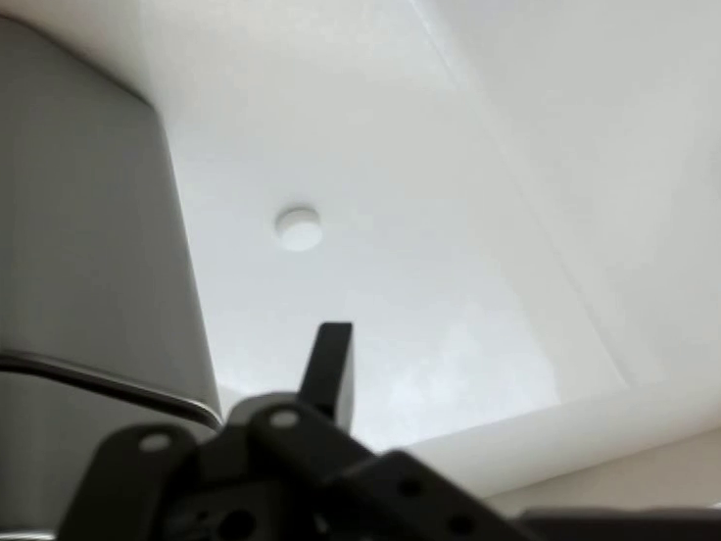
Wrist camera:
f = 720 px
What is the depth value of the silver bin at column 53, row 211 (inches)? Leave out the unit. 9.5
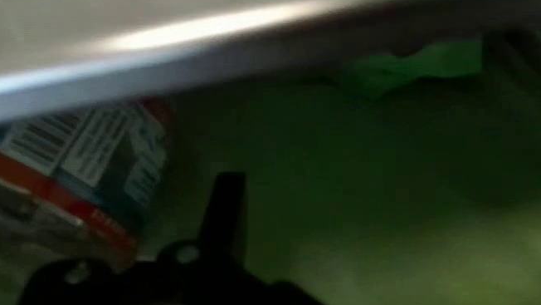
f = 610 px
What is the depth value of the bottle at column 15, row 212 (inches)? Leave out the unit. 6.0
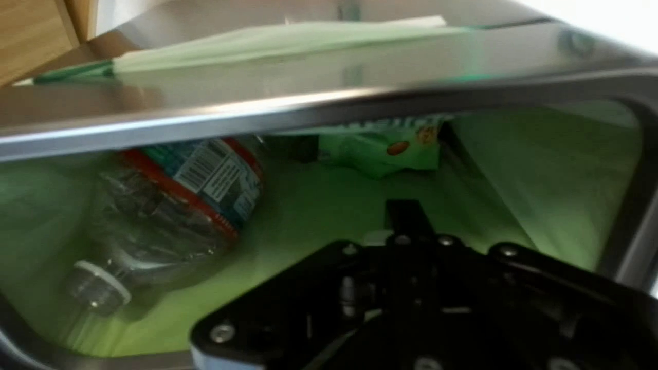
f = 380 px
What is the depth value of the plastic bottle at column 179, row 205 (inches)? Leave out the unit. 7.3
